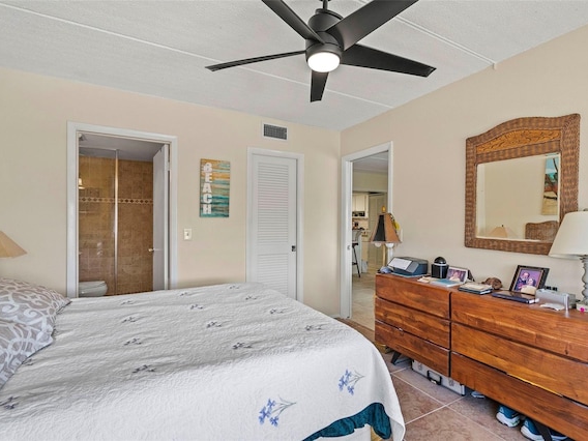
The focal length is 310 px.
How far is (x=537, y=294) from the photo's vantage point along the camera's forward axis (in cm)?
187

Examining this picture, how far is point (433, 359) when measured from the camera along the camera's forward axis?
2308 millimetres

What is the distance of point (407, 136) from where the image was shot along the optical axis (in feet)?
10.1

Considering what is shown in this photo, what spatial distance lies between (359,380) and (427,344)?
114cm

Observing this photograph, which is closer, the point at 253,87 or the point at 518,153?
the point at 518,153

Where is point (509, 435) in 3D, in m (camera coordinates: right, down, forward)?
(1.30, 1.29, 1.82)

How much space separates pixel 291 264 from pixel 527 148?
2.63 metres

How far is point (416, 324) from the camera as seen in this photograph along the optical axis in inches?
96.0

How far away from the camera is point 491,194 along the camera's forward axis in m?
2.34

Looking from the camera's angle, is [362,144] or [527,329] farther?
[362,144]

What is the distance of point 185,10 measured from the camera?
1.79m

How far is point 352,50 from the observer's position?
1.65 meters

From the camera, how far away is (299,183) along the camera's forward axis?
3.85m

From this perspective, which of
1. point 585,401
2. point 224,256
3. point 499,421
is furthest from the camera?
point 224,256

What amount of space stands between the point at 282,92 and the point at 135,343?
234 centimetres

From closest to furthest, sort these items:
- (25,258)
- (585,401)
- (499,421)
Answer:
(585,401) → (499,421) → (25,258)

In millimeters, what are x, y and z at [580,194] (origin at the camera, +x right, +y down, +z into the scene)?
(1754, -161, 1835)

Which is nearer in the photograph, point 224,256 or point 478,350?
point 478,350

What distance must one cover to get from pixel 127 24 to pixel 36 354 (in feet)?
6.13

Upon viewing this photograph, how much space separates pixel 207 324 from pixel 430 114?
257 centimetres

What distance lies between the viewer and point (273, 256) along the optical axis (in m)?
3.73

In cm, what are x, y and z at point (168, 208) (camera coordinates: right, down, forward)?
(-127, -12, 319)

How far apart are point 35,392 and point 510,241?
273 cm
